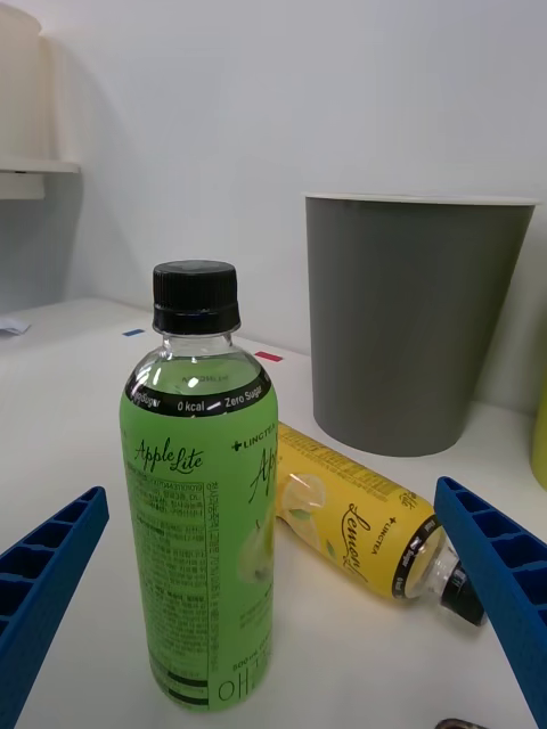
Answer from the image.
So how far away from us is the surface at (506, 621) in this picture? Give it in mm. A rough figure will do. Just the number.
100
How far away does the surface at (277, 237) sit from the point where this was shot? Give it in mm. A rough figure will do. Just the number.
637
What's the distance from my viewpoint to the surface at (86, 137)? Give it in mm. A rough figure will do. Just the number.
808
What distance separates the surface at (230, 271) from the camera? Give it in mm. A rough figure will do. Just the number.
154
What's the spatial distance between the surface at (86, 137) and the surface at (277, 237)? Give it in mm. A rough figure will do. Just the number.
452
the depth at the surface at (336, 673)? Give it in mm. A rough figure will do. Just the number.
231
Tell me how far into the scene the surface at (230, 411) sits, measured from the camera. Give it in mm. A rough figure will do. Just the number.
156
